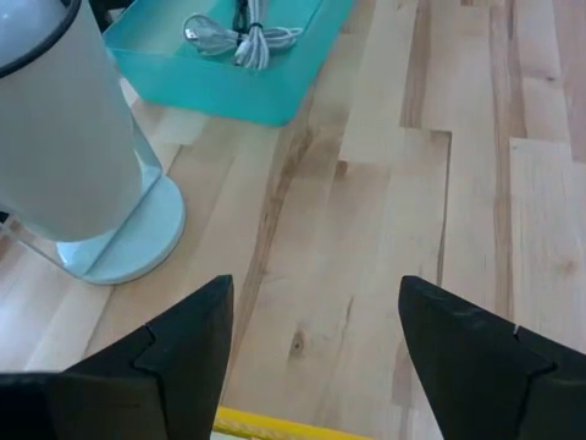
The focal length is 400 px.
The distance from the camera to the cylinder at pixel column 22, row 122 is 0.16 m.
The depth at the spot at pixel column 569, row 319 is 0.24 m.
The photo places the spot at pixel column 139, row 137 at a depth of 0.30 m.
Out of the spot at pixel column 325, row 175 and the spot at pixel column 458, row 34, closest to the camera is the spot at pixel column 325, row 175.
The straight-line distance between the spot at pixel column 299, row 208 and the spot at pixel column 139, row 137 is 0.13 m.
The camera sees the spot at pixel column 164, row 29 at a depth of 0.43 m.
